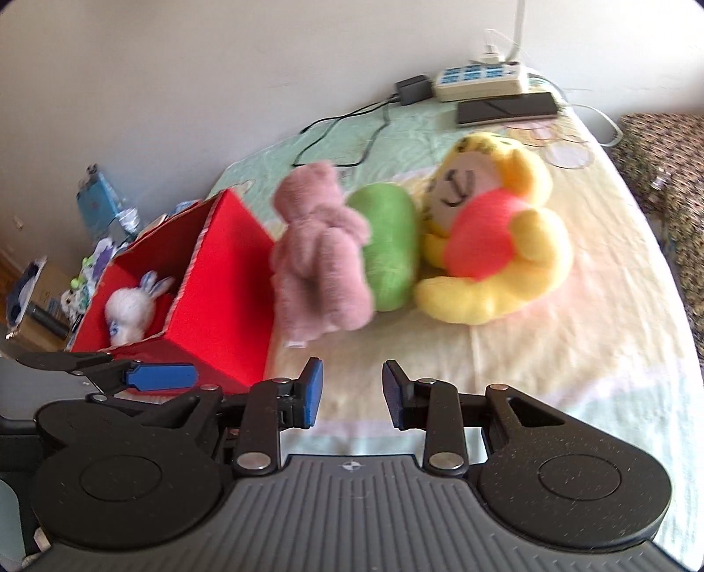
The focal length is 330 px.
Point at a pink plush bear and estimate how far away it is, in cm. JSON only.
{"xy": [321, 288], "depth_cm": 24.6}
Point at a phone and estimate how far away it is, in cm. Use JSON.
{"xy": [526, 106], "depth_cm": 38.6}
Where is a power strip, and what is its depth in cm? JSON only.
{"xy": [478, 80], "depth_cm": 44.1}
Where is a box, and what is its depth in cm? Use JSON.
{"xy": [216, 326], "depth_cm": 28.6}
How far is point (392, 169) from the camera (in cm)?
44.4
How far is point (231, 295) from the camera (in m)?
0.315
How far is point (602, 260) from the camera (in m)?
0.232
